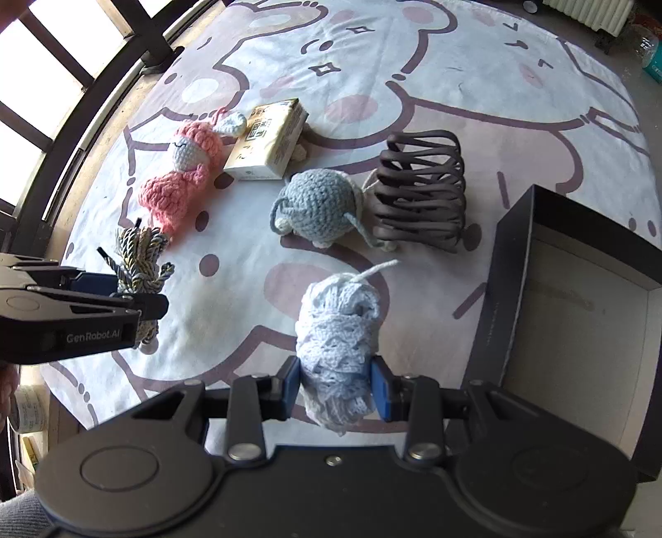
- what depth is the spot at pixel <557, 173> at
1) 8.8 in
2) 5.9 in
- 1
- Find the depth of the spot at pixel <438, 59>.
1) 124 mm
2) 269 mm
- 2
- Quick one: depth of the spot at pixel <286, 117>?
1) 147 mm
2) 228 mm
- 2
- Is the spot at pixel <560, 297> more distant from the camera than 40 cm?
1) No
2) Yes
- 1
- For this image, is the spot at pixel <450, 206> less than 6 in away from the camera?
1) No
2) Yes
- 1
